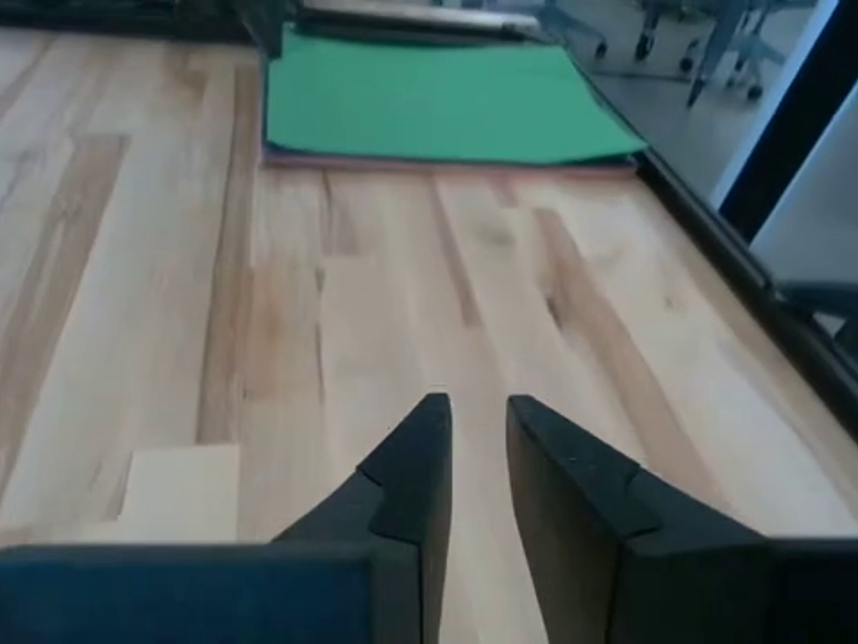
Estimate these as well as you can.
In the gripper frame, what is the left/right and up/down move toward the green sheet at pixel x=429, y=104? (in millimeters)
12mm left / 58mm up.
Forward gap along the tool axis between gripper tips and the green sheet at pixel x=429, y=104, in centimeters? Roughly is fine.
44cm forward.
